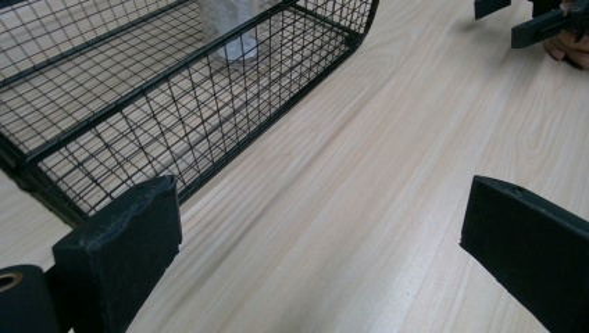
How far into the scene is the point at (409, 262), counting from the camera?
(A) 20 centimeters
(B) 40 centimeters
A
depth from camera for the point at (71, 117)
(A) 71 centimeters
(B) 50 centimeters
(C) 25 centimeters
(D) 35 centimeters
C
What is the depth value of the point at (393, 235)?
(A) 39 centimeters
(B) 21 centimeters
B
